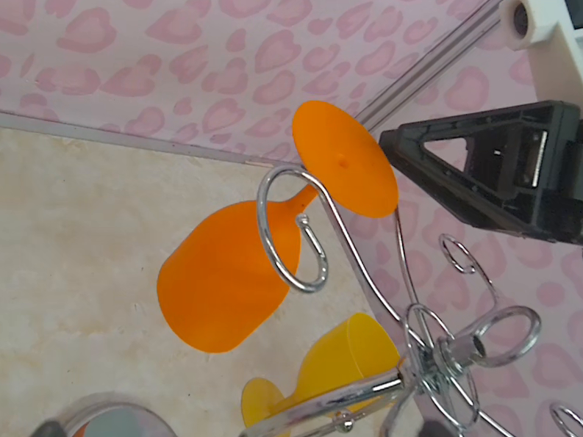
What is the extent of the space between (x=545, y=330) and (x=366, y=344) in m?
0.392

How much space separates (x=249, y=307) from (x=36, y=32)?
14.47 inches

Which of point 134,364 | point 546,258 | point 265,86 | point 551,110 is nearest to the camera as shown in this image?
point 551,110

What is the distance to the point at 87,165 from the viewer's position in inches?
22.79

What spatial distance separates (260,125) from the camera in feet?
2.677

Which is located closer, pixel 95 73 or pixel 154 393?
pixel 154 393

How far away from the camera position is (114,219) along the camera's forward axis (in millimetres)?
568

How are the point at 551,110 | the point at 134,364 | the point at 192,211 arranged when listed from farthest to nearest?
the point at 192,211 → the point at 134,364 → the point at 551,110

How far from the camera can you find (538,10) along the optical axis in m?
0.289

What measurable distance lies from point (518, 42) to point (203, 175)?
50.3cm

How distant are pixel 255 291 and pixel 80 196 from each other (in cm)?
31.9

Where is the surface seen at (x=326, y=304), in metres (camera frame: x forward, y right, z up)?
(0.791, 0.048, -0.121)

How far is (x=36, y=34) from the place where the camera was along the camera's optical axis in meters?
0.481

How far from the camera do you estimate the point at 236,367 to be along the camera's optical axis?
1.958ft

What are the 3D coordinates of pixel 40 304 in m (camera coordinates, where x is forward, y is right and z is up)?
(0.456, -0.242, -0.076)

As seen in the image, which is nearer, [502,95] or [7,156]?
[7,156]

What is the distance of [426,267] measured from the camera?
0.893m

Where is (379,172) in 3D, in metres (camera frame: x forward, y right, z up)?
(0.294, 0.049, 0.026)

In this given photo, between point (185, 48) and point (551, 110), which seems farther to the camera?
point (185, 48)

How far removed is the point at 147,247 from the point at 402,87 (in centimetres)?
53.9

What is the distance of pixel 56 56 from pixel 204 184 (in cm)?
27.3

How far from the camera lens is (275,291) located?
0.331 m

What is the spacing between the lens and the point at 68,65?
53.4cm
